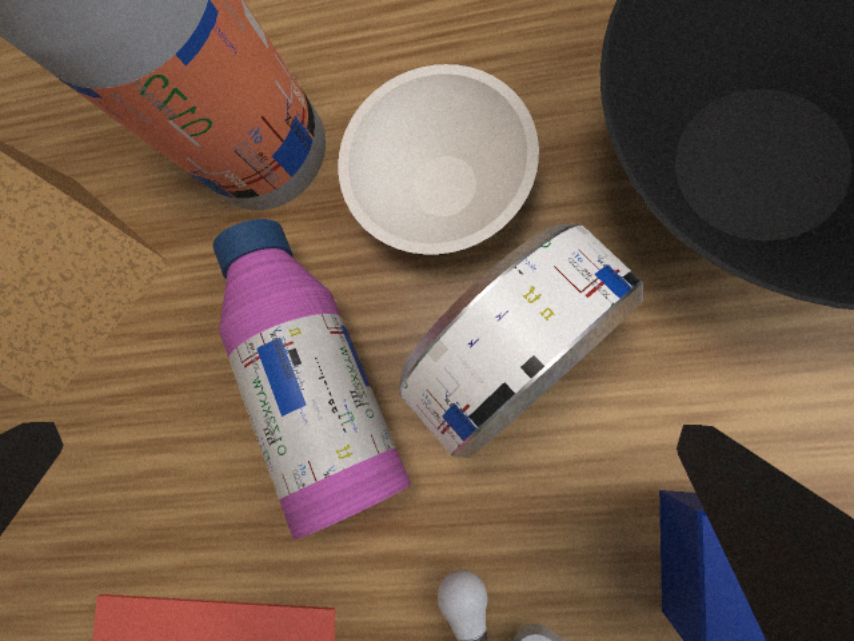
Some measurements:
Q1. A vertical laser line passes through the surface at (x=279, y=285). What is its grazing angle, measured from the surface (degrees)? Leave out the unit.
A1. 51

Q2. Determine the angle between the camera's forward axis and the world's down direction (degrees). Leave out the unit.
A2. 13

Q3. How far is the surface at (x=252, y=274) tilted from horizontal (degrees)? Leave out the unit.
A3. 26

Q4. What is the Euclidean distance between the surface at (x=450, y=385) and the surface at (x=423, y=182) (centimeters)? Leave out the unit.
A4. 12.2

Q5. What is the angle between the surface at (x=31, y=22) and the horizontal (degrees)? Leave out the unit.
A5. 61

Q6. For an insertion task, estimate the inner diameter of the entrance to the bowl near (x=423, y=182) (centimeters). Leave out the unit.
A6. 7.3

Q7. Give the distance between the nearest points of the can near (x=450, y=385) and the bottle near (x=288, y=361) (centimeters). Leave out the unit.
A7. 1.6

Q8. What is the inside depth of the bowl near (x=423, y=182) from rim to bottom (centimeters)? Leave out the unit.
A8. 2.8

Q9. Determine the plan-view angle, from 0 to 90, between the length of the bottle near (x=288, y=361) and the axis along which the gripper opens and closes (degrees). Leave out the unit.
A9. 65

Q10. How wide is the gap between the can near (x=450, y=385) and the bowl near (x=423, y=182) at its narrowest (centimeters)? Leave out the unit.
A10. 2.0

